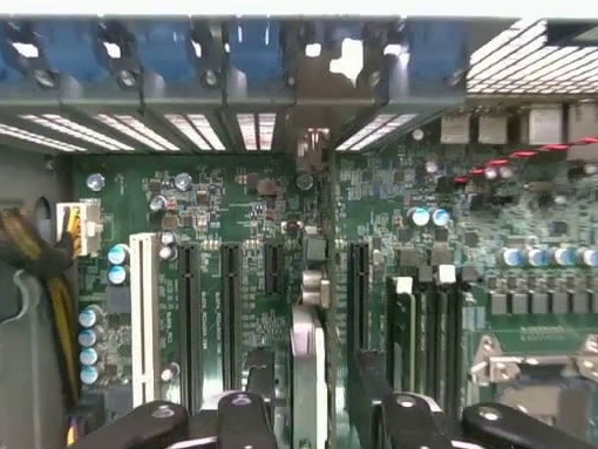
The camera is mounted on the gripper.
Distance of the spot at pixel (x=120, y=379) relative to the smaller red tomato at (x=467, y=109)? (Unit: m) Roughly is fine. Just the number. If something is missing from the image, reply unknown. unknown
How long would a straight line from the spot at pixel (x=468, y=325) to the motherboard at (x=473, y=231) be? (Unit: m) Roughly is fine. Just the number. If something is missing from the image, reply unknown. 0.05
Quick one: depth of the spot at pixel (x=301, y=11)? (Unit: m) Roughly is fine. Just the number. 0.07
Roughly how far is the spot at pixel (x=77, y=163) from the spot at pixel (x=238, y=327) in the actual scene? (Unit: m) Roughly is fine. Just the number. 0.11
